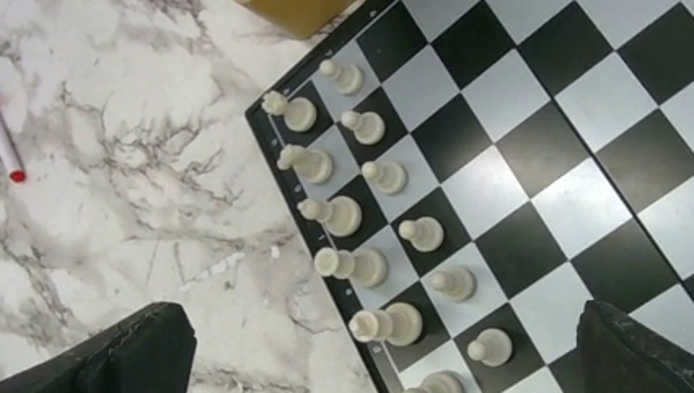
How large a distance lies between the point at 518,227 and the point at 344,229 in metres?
0.087

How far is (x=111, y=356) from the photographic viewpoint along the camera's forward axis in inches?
4.43

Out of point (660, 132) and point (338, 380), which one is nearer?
point (660, 132)

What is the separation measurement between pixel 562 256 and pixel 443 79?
0.103 meters

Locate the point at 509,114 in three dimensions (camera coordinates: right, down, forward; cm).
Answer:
(7.3, -3.6, 31.4)

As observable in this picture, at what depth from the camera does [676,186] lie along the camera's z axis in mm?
269

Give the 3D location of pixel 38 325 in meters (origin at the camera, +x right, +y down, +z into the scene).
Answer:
(-0.212, 0.090, 0.503)

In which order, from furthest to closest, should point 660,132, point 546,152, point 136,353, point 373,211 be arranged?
1. point 373,211
2. point 546,152
3. point 660,132
4. point 136,353

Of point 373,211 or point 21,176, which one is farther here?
point 21,176

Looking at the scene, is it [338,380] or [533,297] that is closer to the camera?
[533,297]

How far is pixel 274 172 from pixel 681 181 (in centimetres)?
20.7

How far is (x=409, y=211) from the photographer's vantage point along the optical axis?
0.334 m

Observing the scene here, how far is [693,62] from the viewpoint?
273 mm

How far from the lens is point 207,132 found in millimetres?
442

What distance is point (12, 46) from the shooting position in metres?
0.576

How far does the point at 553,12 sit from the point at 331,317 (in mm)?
185

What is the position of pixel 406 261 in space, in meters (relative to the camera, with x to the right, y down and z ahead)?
(0.029, 0.031, 0.330)

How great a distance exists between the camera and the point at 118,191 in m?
0.479

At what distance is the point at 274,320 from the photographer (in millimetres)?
390

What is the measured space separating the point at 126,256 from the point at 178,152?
7.6 cm

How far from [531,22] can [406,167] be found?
0.288ft

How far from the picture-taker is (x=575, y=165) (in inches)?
11.54

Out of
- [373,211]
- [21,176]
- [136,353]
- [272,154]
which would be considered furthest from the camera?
[21,176]
